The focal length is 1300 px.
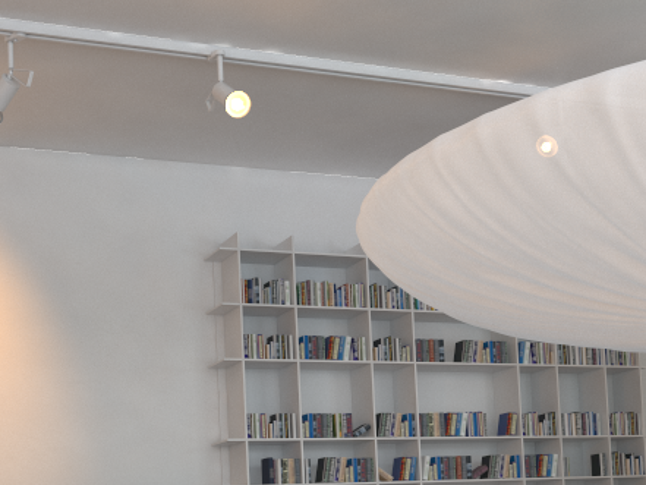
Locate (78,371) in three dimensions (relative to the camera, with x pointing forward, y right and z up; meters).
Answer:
(5.26, -0.98, -0.52)

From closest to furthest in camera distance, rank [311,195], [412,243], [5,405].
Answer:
[412,243] < [5,405] < [311,195]

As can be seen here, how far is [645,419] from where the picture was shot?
6.24m

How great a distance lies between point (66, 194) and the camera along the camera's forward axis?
17.8 feet

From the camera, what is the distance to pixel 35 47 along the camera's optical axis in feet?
14.5

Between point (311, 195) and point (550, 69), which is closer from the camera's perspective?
point (550, 69)

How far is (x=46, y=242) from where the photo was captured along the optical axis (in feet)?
17.5

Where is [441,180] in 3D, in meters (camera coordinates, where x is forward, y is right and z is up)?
(1.70, 0.15, 0.08)

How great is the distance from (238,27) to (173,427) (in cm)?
181

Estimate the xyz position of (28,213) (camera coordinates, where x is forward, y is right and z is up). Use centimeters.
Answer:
(535, -117, 11)

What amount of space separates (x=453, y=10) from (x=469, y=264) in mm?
2499

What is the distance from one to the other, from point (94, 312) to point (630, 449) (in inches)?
101

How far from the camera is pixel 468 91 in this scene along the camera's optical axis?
4.82 m

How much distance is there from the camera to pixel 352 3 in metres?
4.14

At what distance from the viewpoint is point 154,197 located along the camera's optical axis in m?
5.56

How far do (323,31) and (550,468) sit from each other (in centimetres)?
241

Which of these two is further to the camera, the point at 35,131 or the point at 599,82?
the point at 35,131

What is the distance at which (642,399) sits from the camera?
5.99 m

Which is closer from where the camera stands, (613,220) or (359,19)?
(613,220)

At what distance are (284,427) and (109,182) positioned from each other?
4.05 feet

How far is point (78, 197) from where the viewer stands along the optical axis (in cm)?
544

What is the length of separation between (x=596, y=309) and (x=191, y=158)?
12.7 feet

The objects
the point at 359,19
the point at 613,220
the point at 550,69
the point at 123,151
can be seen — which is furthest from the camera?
the point at 123,151
